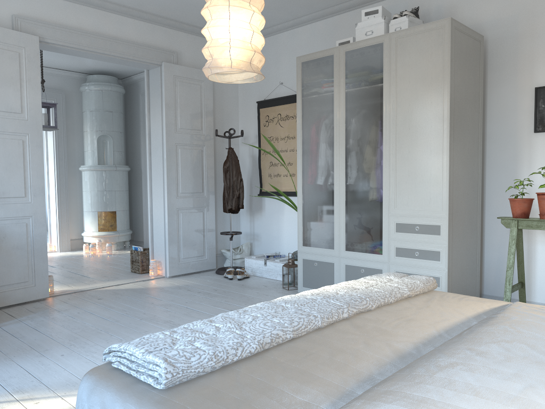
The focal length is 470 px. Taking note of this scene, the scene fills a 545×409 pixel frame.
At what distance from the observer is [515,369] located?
3.44 feet

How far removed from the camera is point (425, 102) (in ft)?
11.3

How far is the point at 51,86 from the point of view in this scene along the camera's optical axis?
7242mm

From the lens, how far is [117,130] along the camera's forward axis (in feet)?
24.4

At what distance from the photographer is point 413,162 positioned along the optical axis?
354cm

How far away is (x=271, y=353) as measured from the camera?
133 centimetres

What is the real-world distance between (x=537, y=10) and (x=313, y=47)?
218 cm

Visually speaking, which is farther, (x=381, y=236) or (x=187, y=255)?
(x=381, y=236)

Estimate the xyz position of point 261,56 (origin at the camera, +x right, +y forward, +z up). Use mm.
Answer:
(-59, 2423, 803)

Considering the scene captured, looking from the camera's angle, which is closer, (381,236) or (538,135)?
(538,135)

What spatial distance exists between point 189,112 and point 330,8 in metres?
1.87

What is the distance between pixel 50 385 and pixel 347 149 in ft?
16.3

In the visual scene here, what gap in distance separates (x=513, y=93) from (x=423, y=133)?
0.90 meters

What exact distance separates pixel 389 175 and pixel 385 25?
123cm

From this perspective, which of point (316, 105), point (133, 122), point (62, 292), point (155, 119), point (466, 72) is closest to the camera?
point (466, 72)

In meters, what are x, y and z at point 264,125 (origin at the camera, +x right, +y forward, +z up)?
(-0.09, 5.60, 1.03)

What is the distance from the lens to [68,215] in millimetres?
7439

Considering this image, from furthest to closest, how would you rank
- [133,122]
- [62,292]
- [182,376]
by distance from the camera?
1. [133,122]
2. [62,292]
3. [182,376]

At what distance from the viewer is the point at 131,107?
7.96m

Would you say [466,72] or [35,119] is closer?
[466,72]

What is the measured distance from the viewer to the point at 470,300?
6.43 ft

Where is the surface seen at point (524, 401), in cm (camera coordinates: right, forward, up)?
(49, 92, -37)

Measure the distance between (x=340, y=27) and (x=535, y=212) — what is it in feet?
8.52
